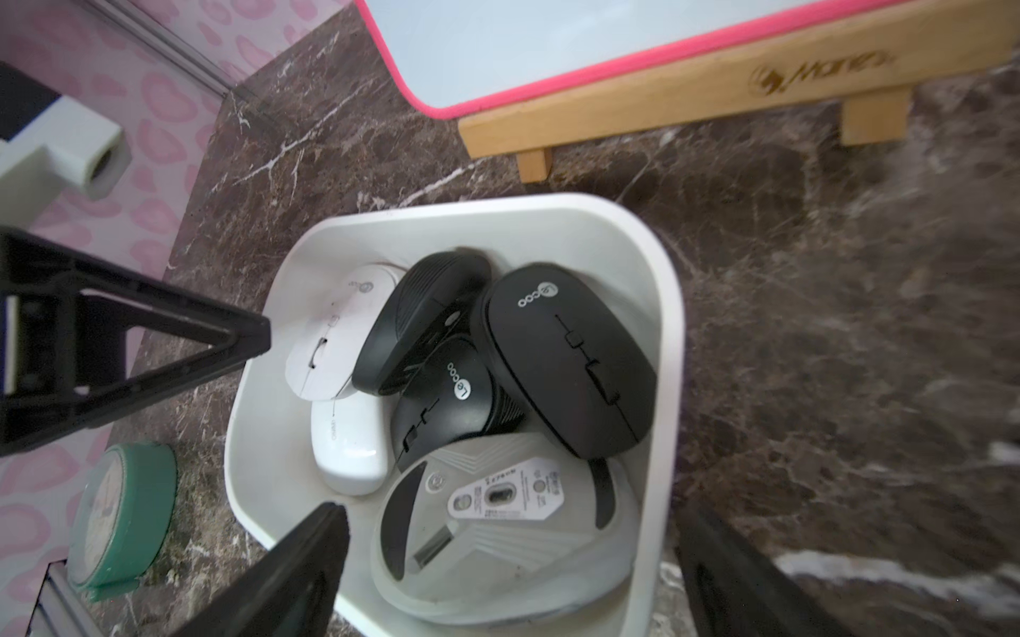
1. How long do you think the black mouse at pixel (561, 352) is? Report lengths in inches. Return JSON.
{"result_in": 3.4}
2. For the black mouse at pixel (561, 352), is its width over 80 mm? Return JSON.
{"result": false}
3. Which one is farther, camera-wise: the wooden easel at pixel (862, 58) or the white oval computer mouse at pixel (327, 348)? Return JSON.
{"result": "white oval computer mouse"}
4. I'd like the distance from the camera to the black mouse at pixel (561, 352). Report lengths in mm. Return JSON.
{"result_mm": 147}
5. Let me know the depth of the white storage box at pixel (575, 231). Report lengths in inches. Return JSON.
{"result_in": 5.7}
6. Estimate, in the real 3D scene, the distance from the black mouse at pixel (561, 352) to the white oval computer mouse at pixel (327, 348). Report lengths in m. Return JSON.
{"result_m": 0.142}
